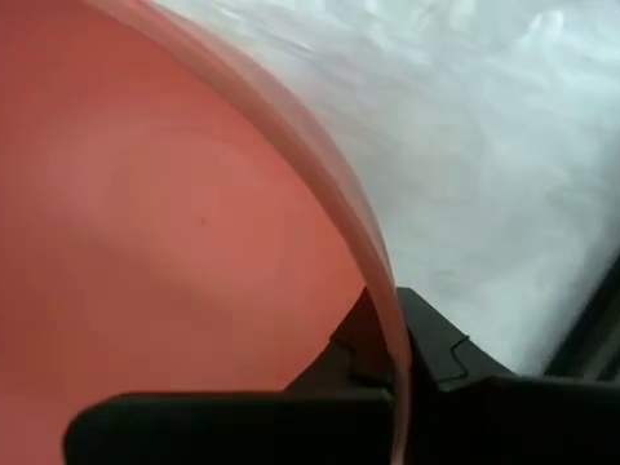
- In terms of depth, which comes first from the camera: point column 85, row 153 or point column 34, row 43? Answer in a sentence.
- Weighing point column 85, row 153 against point column 34, row 43 for camera distance, the nearer is point column 34, row 43.
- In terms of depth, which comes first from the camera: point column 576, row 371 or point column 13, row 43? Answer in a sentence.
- Weighing point column 576, row 371 against point column 13, row 43 for camera distance, the nearer is point column 13, row 43.
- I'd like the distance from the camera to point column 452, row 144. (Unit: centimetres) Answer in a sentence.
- The z-distance from the camera to point column 452, row 144 is 14.1 cm.
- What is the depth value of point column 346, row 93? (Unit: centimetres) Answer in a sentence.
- The scene depth at point column 346, row 93 is 14.0 cm.
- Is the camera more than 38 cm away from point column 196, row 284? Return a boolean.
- false
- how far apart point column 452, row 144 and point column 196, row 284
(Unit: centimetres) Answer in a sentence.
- The distance from point column 452, row 144 to point column 196, row 284 is 10.2 cm.
